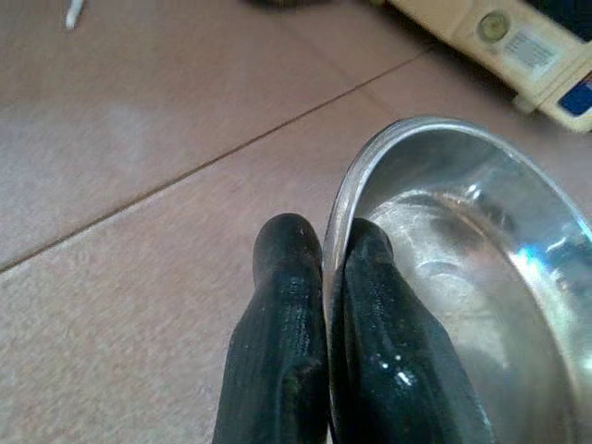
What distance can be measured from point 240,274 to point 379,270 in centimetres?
8.1

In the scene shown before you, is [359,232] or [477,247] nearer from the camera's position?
[359,232]

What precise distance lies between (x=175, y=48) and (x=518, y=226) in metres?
0.190

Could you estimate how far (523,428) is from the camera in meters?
0.143

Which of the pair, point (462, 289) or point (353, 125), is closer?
point (462, 289)

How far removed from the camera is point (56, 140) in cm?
14.3

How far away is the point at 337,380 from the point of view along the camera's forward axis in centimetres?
6.7

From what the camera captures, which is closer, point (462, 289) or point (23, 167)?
point (23, 167)

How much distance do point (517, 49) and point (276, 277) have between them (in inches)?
10.91

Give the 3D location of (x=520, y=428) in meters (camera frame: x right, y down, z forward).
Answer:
(0.086, 0.080, 0.143)

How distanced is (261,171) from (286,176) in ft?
0.039

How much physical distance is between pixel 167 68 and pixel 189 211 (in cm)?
8.4

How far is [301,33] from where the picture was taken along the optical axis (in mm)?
246

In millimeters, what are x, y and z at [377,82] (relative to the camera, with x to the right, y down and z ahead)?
(53, -94, 248)

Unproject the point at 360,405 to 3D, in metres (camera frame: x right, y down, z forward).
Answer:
(0.010, 0.029, 0.058)

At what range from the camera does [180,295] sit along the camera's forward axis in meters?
0.130

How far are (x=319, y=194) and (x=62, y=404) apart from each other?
0.120 metres

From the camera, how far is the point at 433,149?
5.37 inches

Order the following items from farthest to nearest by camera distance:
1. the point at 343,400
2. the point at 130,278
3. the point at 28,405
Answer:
the point at 130,278 > the point at 28,405 > the point at 343,400

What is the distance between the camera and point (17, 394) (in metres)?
0.101

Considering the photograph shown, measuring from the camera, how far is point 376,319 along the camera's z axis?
2.42 inches

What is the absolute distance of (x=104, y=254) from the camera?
128 millimetres

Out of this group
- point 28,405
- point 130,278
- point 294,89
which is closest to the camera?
point 28,405
